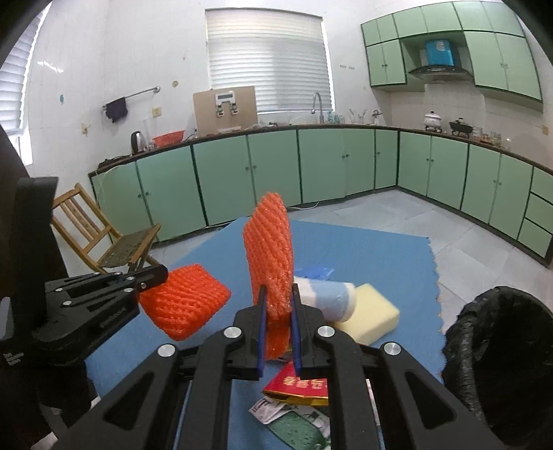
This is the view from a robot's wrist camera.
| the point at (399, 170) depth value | 2.28 m |
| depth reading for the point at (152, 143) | 1.41 m |
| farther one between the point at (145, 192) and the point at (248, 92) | The point at (248, 92) |
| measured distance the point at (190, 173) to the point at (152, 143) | 0.42 m |
